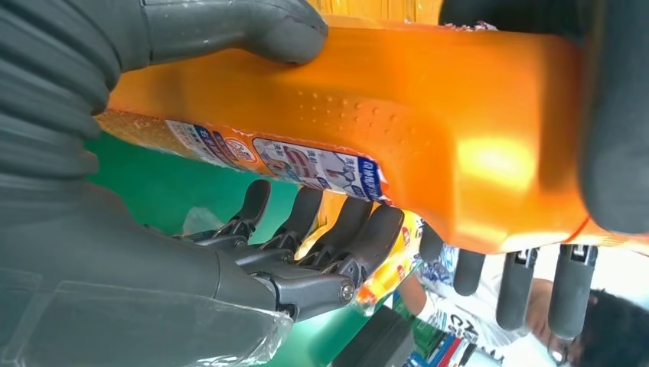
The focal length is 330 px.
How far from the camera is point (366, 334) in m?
0.800

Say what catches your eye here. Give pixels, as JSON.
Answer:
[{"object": "bottle", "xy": [383, 115]}]

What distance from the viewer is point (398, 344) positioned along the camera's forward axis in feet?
2.600
